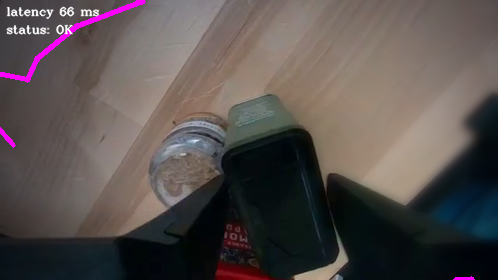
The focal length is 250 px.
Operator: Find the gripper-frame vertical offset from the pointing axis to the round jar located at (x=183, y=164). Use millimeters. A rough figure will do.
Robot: Up by 9 millimeters.
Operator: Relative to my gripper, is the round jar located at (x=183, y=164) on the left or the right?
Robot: Left.
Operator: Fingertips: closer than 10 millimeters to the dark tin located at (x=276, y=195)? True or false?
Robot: False.
